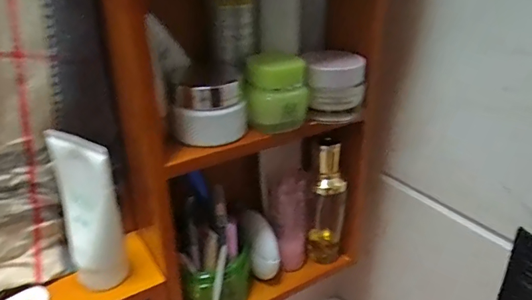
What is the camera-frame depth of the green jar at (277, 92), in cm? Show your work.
Edges: (276, 52), (276, 133)
True span parallel to the image plane ~ 7.4 cm
Span in the image = 133 - 52 = 81 px
Focal length ~ 430 px
Distance from the camera = focal length * true span / span in the image = 430 * 7.4 / 81 = 39.3 cm
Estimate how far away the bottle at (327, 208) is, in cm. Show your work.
Edges: (334, 140), (321, 264)
True span parallel to the image plane ~ 14.4 cm
Span in the image = sqrt((334 - 321)**2 + (264 - 140)**2) = 125 px
Distance from the camera = focal length * true span / span in the image = 430 * 14.4 / 125 = 49.5 cm
